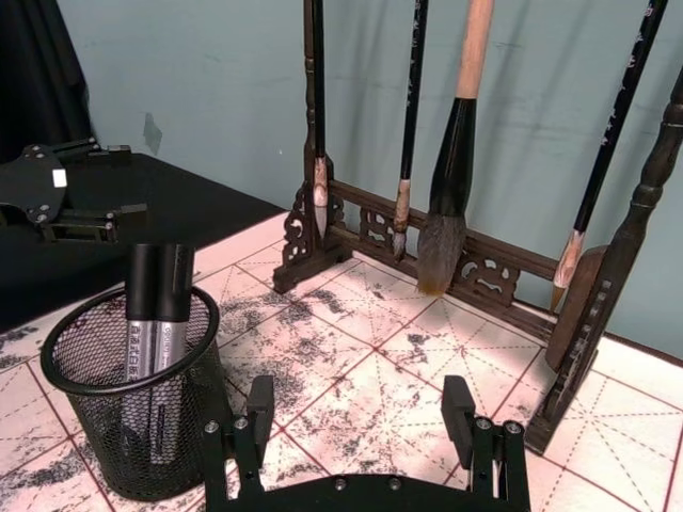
Q1. Would you say the surface at (533,347) or the surface at (193,333) is farther from the camera?
[A] the surface at (533,347) [B] the surface at (193,333)
A1. [A]

Q2. What is the distance between the camera and the surface at (650,74)?
[A] 2047 millimetres [B] 273 millimetres [C] 1046 millimetres [D] 534 millimetres
A2. [B]

Q3. how far away is the tall dark wooden brush rack at (487,285) from the camera in this shot
[A] 298 millimetres [B] 547 millimetres [C] 162 millimetres [D] 1005 millimetres
A3. [A]

Q4. distance camera the surface at (554,68)
[A] 162 millimetres [B] 85 millimetres [C] 308 millimetres
A4. [C]

Q5. Say the depth of the surface at (339,235).
[A] 101 millimetres [B] 52 millimetres [C] 198 millimetres [D] 385 millimetres
A5. [D]

Q6. From this vantage point, how far off is the surface at (422,495)?
[A] 55 millimetres [B] 101 millimetres
A6. [B]

